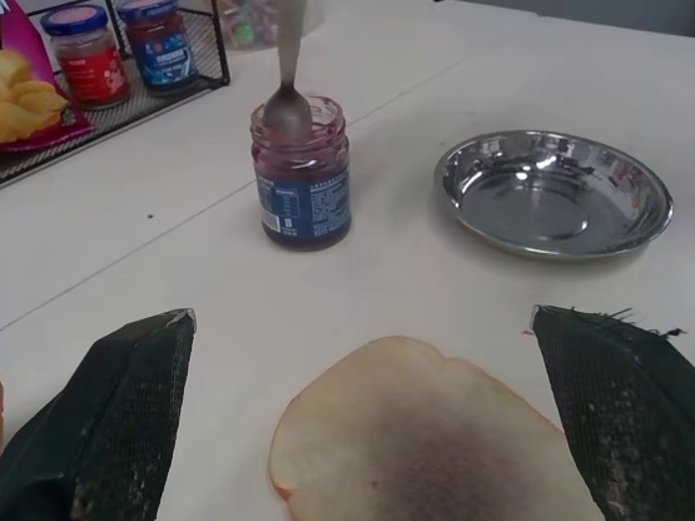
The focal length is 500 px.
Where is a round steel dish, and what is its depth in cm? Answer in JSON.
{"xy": [547, 196], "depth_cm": 33.2}
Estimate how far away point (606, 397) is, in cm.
7.6
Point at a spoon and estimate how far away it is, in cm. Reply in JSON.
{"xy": [287, 110], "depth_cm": 27.2}
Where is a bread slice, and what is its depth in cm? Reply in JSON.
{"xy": [412, 467], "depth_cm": 19.2}
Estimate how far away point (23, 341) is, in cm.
27.1
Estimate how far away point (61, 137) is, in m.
0.434
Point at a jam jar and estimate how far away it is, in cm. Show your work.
Location: (301, 173)
Opposite edges: (257, 182), (349, 167)
Span in pixels = sqrt((349 - 257)^2 + (182 - 167)^2) = 93 px
Real span: about 5.3 cm
Depth = focal length * real span / span in pixels = 500 * 5.3 / 93 = 28.5 cm
